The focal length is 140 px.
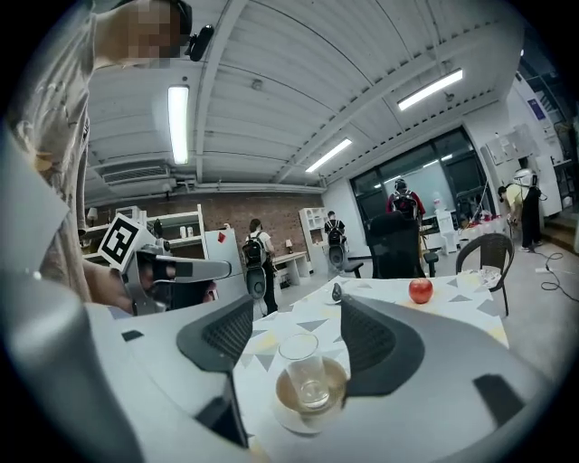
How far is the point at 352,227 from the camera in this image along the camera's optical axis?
4.119m

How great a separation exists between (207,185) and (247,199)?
1.045 meters

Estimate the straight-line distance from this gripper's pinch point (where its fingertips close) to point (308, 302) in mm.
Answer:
547

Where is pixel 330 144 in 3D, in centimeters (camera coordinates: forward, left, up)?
(266.6, -82.4, 187.4)

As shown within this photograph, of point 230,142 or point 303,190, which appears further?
point 303,190

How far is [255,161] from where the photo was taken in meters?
2.757

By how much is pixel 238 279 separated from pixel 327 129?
312.2cm

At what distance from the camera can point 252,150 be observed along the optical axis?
2398 mm

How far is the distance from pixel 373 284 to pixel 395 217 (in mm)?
812

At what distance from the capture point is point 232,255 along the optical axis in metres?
2.314

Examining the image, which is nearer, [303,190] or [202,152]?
[202,152]

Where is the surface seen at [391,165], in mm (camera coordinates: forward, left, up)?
(3116, -2725, 1794)

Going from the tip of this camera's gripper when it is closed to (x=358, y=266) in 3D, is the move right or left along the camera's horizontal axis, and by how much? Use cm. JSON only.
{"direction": "right", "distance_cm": 53.2}

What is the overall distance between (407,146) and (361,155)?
126.5cm

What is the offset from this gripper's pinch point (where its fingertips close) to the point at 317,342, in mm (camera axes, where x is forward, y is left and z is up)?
(200, -75, -253)

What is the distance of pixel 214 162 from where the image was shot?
2375 mm

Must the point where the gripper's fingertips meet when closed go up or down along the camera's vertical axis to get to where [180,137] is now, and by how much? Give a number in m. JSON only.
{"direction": "up", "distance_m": 1.144}

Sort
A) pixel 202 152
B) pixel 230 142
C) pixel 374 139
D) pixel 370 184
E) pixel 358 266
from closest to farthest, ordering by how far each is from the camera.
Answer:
1. pixel 358 266
2. pixel 202 152
3. pixel 230 142
4. pixel 374 139
5. pixel 370 184

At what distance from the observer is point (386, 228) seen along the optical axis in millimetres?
1119

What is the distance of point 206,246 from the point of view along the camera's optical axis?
6.752ft

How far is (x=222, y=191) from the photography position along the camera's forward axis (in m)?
2.802

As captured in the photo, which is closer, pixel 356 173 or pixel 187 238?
pixel 187 238

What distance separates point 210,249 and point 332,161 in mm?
3562

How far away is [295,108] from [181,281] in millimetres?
2398

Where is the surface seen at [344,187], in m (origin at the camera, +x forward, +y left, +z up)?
(4.175, -1.655, 1.357)

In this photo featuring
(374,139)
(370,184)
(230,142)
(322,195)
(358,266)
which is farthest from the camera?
(322,195)

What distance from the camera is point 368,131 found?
2345mm
